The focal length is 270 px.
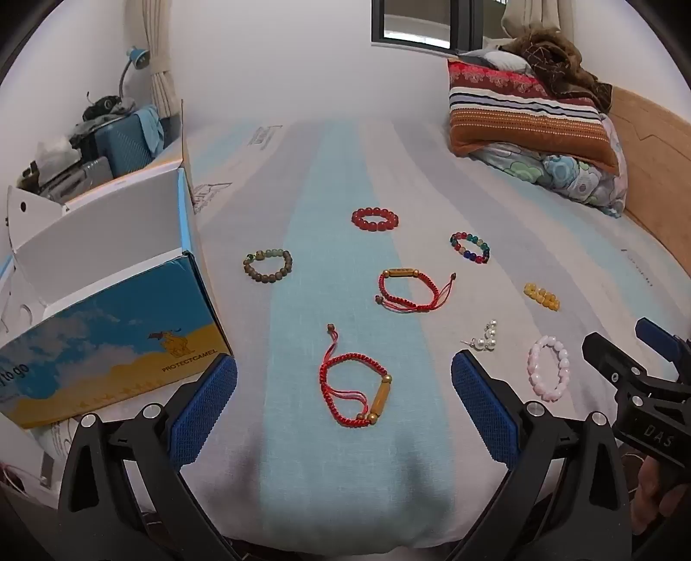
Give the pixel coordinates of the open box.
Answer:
(108, 302)

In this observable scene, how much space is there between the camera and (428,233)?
0.379 meters

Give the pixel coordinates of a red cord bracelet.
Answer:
[354, 388]

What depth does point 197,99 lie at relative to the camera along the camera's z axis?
35.99 inches

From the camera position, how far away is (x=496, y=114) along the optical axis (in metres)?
0.647

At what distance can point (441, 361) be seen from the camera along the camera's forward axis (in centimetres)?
21.8

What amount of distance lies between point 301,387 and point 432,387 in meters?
0.108

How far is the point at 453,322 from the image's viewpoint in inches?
9.87

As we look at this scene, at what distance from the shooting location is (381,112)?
41.21 inches

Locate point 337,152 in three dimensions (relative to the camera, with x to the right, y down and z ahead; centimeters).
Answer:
(-1.8, -38.7, 72.1)

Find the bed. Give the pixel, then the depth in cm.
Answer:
[302, 474], 14.9 cm

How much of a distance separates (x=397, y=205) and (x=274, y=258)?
25.4cm

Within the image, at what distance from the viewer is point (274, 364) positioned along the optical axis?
214mm

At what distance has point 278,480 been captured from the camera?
14.4 cm

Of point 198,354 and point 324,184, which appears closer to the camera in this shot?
point 198,354

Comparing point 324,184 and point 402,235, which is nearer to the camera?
point 402,235

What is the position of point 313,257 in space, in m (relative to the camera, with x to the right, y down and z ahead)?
(-0.036, -0.032, 0.323)

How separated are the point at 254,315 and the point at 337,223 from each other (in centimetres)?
20.3

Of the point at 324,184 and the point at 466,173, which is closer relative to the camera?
the point at 324,184

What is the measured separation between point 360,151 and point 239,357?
2.322 ft
